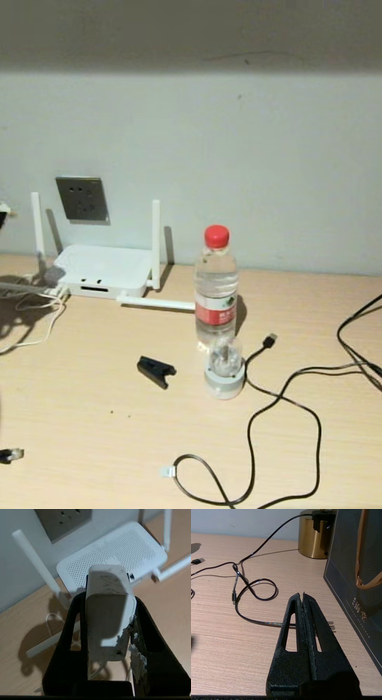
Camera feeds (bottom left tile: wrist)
Measure the adapter at (108, 609) for me, longest side. Answer in inches.

2.8 inches

Camera-to-wall socket at (63, 520) range (inches)?

10.4 inches

From this photo, how wide is the adapter at (108, 609) (inches)?

1.2 inches

Tell me the distance from the viewpoint to the adapter at (108, 609). Answer in inches.

4.0 inches

So how far is the adapter at (108, 609) from the wall socket at (63, 520) (inches)?

8.6 inches

